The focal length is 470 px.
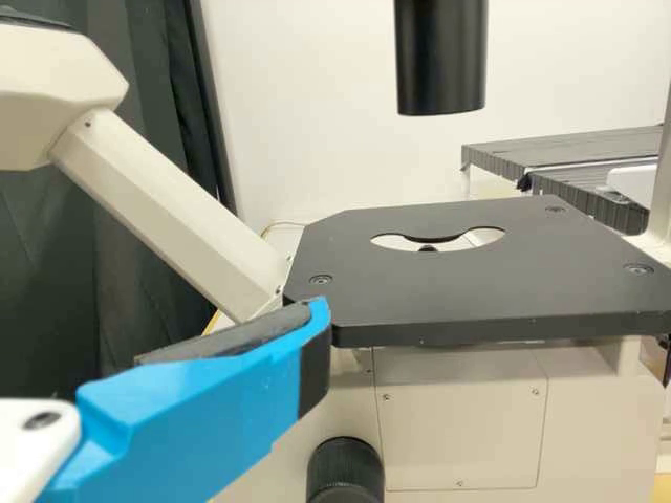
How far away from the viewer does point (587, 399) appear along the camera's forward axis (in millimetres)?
223

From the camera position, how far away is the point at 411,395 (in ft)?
0.77
